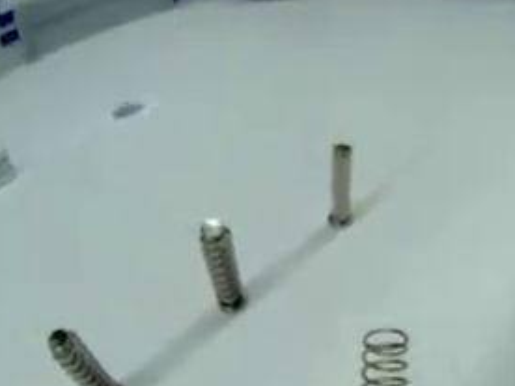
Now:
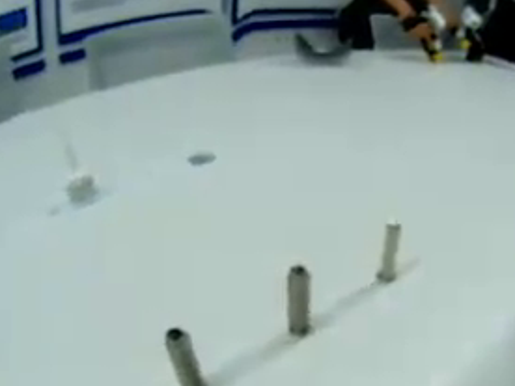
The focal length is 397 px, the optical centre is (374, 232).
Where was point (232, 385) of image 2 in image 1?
[157, 383]
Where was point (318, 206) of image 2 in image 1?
[256, 145]
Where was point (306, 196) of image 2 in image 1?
[243, 136]
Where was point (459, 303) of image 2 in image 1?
[433, 246]
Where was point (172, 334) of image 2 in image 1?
[57, 337]
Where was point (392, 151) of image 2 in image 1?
[343, 77]
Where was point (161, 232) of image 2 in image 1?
[79, 201]
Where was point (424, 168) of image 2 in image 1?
[380, 92]
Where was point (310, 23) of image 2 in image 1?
out of view
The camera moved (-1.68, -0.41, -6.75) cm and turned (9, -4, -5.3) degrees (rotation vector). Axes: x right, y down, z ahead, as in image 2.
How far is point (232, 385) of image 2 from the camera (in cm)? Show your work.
In image 1: (157, 383)
Lens distortion: too large to triangulate
Depth by eye ~ 23.5 cm
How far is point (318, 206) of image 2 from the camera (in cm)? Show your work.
In image 1: (256, 145)
Lens distortion: too large to triangulate
Depth by eye ~ 42.6 cm
